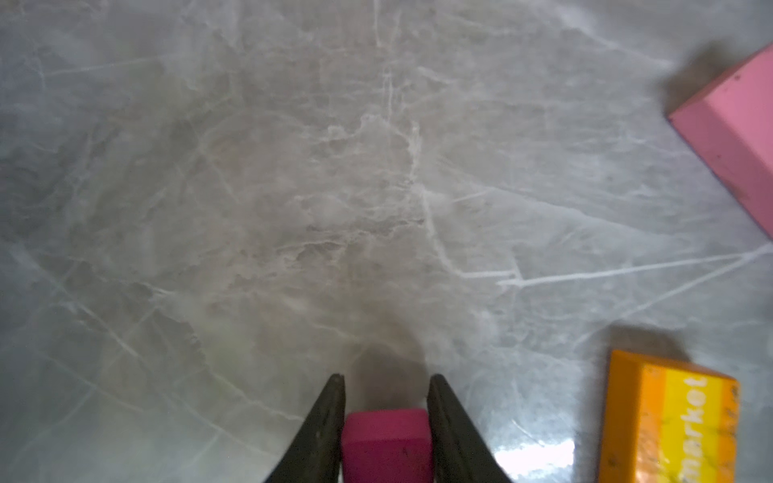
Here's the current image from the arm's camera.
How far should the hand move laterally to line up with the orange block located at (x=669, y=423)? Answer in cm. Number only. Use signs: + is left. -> -8.8
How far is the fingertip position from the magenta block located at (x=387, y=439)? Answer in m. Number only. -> 0.015
